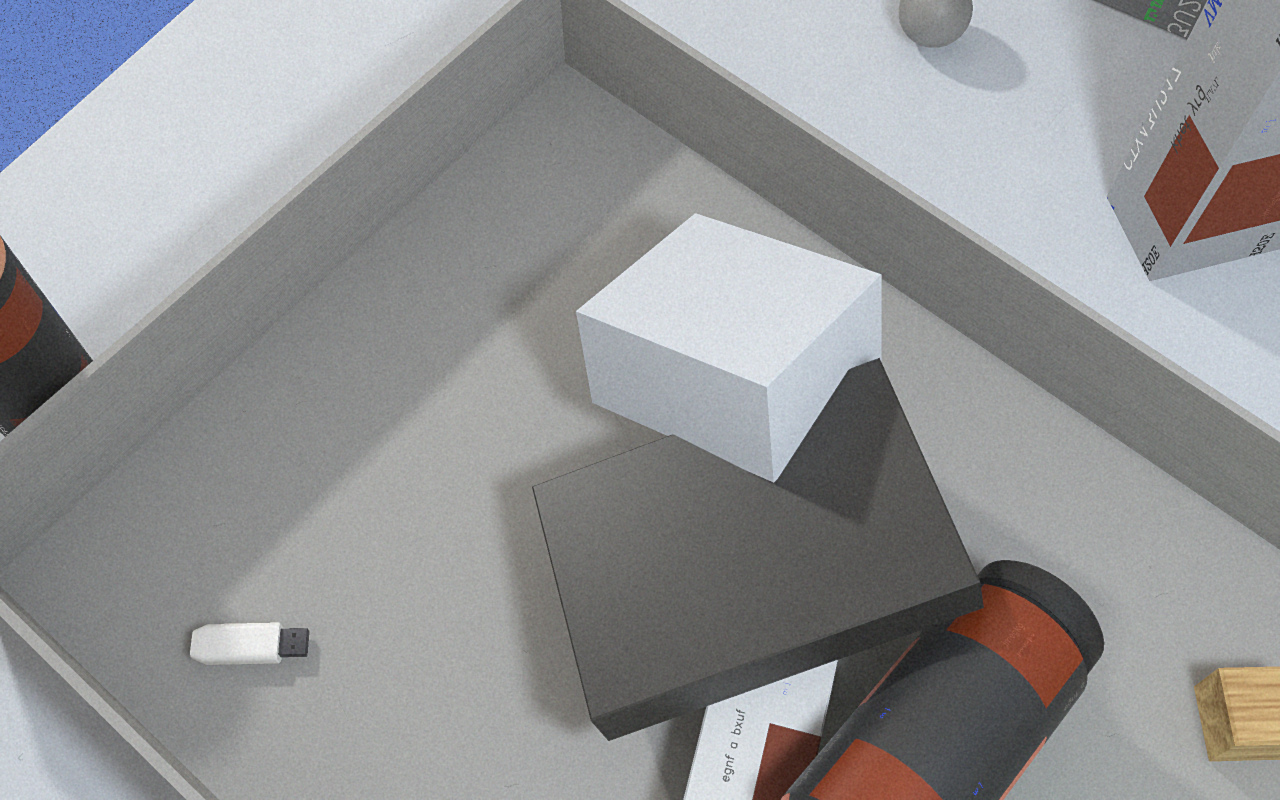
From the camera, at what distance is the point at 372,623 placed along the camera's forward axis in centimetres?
63.2

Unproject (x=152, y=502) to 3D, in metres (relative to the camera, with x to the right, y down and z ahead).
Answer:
(-0.228, 0.048, 0.658)

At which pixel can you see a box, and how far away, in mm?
(750, 560), 565 mm

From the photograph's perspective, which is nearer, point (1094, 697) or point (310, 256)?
point (1094, 697)

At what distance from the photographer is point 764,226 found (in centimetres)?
72.6

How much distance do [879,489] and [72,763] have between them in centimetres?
36.4

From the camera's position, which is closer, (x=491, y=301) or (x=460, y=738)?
(x=460, y=738)

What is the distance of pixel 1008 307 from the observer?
65.5 centimetres

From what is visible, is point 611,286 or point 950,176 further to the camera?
point 950,176

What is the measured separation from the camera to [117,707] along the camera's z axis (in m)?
0.573

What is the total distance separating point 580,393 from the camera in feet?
2.241

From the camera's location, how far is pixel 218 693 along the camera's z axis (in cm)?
61.8

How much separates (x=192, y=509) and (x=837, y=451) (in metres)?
0.301

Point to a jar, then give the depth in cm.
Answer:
(966, 698), 53.0 cm

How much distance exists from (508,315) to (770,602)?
0.225 metres

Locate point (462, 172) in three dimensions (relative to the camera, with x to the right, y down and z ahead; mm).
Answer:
(-93, -120, 741)

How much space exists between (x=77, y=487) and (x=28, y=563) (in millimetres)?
40

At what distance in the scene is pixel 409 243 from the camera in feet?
2.367

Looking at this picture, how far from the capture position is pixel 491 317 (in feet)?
2.303
